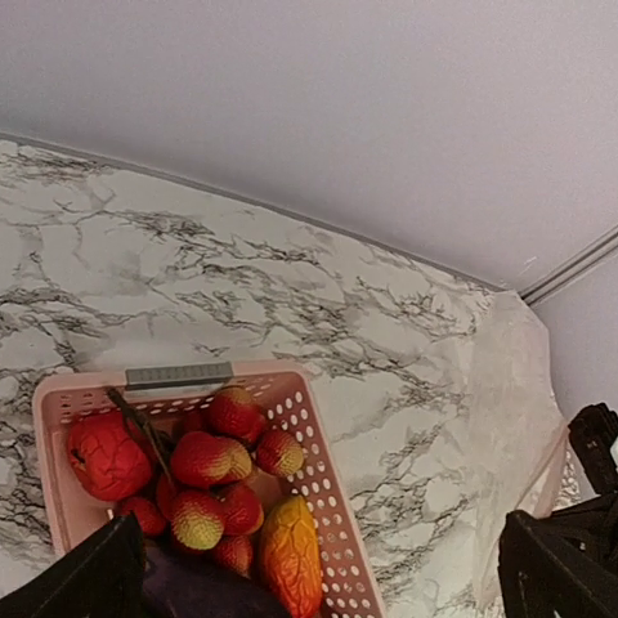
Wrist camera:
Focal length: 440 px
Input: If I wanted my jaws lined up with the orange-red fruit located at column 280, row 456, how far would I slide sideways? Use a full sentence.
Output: The lateral move that lines the hand up with the orange-red fruit located at column 280, row 456 is 2.9 centimeters to the left.
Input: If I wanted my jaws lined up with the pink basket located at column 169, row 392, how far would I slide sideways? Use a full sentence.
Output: The lateral move that lines the hand up with the pink basket located at column 169, row 392 is 10.8 centimeters to the left.
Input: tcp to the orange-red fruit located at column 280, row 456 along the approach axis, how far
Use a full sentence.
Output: Along the gripper's pointing direction, the orange-red fruit located at column 280, row 456 lies ahead of the fingertips by 18.9 centimeters.
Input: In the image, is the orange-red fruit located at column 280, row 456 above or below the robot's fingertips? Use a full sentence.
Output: The orange-red fruit located at column 280, row 456 appears above the robot's fingertips in the image.
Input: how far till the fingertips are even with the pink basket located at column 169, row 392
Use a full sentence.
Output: Ignoring sideways offset, the pink basket located at column 169, row 392 is ahead of the fingertips along the gripper's pointing direction by 18.8 centimeters.
